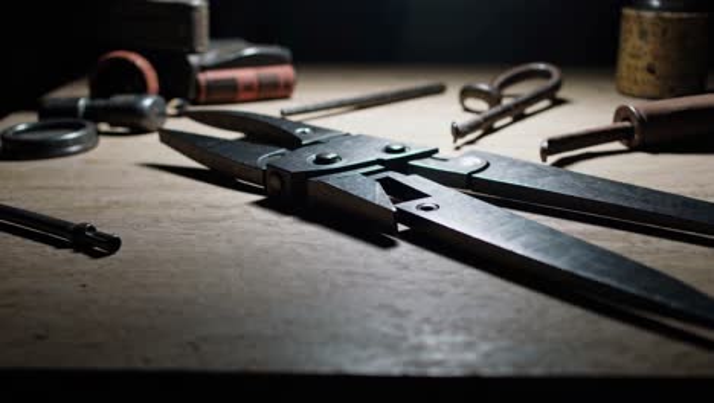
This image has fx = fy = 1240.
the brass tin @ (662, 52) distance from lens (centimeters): 97.0
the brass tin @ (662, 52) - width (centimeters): 7.5
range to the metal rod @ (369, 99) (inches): 38.6
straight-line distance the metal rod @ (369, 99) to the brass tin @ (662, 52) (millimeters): 231
